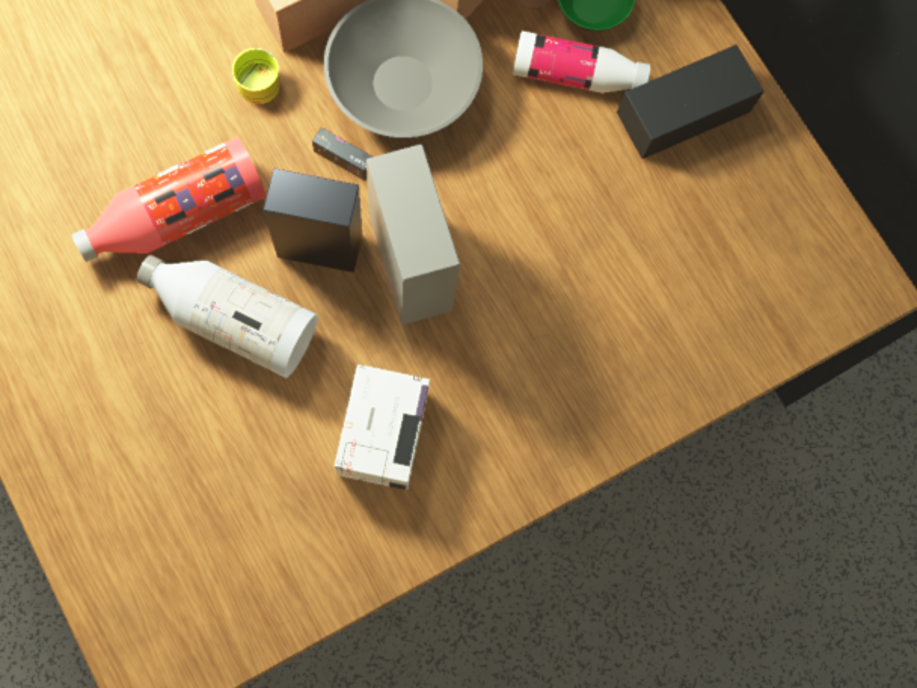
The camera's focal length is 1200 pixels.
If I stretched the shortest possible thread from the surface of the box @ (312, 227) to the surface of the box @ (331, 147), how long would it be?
2.2 inches.
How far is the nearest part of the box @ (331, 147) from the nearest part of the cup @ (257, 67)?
2.6 inches.
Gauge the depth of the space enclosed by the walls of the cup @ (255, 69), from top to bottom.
1.1 inches.
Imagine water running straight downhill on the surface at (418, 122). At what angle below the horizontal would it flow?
44°.
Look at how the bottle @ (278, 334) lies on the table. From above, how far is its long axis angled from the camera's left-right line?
26°.
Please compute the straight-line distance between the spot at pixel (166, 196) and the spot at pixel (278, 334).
7.0 inches.
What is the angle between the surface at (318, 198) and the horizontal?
0°.
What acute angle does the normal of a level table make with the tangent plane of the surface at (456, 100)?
44°.
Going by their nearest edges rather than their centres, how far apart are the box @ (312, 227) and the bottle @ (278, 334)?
1.7 inches.
